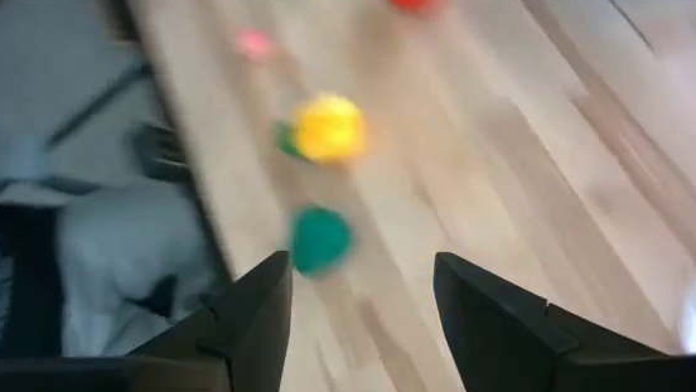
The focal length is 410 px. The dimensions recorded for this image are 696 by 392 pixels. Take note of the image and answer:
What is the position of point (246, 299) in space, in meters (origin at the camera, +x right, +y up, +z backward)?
(-0.019, -0.019, -0.075)

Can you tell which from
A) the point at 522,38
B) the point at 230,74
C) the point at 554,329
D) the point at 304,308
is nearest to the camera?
the point at 554,329

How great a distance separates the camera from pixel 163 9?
0.45m

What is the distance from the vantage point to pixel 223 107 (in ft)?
1.31

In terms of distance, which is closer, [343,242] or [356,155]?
[343,242]

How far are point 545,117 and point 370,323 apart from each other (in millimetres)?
196

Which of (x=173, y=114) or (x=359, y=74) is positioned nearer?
(x=359, y=74)

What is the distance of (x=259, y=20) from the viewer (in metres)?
0.40

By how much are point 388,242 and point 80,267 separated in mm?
588

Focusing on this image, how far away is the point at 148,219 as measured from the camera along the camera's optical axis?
0.72 m

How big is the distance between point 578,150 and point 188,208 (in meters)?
0.33

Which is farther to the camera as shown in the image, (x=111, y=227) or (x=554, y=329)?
(x=111, y=227)

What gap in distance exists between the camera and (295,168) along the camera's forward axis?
0.36 metres

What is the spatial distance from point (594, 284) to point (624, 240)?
0.03 m

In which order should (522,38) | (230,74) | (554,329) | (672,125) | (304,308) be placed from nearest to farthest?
(554,329) → (672,125) → (522,38) → (304,308) → (230,74)

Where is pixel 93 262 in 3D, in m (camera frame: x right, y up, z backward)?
(-0.431, -0.113, -0.675)

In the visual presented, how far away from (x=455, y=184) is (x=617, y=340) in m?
0.25

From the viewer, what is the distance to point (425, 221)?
31.1 cm

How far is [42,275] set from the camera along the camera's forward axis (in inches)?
23.75

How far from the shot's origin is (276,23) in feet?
1.28

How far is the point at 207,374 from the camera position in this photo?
0.159 feet

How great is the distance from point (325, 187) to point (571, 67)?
0.20 meters

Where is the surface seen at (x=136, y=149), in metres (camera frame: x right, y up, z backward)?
(-0.190, 0.042, -0.361)
